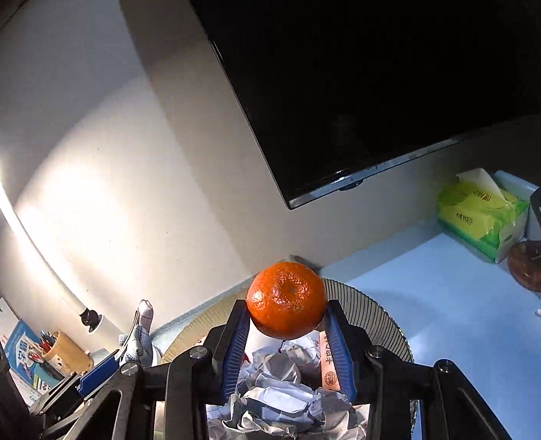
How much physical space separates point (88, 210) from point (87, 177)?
5.2 cm

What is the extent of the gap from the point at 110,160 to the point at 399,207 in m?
0.43

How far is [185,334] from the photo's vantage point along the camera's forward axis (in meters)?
0.26

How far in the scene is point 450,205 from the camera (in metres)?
0.28

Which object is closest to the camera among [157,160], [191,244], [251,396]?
[251,396]

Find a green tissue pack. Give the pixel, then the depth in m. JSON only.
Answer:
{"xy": [475, 212], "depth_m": 0.231}

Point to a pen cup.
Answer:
(63, 350)

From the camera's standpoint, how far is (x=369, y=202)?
327 millimetres

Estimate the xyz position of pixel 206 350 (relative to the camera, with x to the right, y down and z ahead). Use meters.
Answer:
(-0.025, 0.048, 0.077)

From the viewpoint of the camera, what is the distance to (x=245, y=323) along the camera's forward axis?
107 millimetres

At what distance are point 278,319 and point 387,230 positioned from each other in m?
0.31

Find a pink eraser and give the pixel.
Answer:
(326,362)

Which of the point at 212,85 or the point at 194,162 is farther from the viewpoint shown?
the point at 194,162

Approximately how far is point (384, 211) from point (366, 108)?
8.07 inches

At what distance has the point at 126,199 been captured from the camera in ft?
0.94

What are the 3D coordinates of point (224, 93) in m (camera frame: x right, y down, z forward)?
(-0.056, -0.153, 0.253)

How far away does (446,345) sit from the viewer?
0.17 metres

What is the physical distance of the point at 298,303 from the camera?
105mm

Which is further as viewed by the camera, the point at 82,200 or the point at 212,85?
the point at 82,200

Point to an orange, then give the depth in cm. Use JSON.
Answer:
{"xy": [287, 300], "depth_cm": 10.5}

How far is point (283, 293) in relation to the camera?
0.351 ft

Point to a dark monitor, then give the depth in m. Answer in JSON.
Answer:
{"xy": [359, 88], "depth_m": 0.166}
